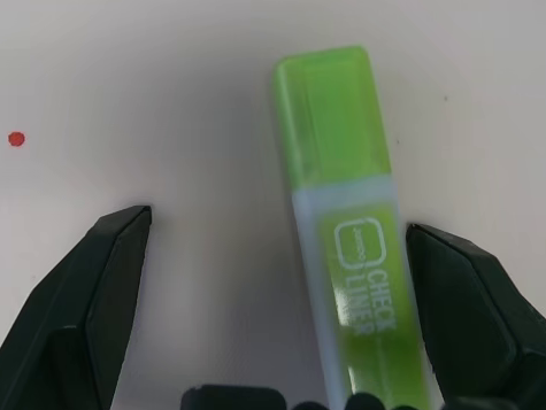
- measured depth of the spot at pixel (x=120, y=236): 9.8 cm
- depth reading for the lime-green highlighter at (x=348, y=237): 11.0 cm
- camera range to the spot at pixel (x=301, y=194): 11.2 cm
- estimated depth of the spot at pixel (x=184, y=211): 12.0 cm
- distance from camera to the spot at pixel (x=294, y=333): 11.8 cm
